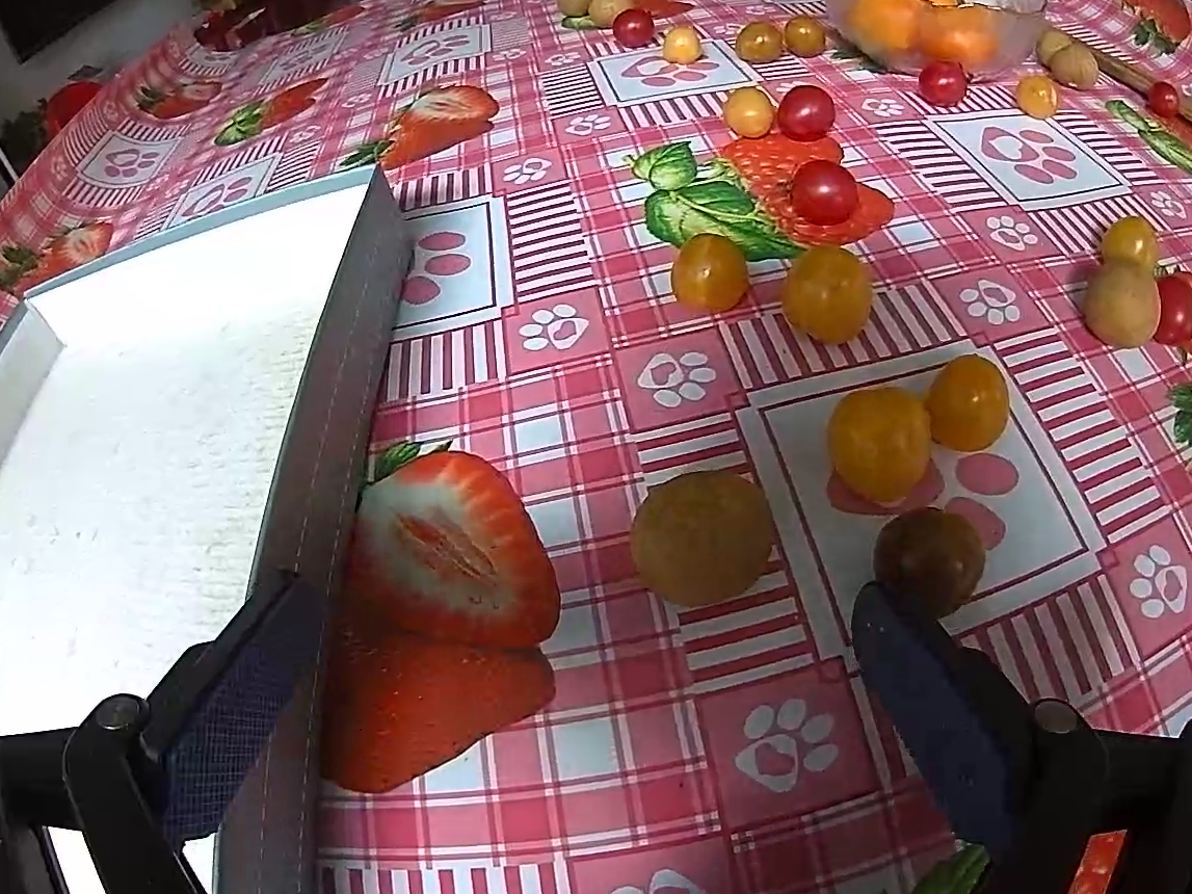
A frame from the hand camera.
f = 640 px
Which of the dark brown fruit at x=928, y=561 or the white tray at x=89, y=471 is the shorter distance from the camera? Going with the dark brown fruit.
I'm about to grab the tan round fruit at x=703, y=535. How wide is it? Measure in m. Best guess: 0.028 m.
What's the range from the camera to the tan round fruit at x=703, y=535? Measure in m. Close to 0.115 m.
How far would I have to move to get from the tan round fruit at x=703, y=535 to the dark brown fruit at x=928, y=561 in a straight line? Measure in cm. Just about 4.4 cm.
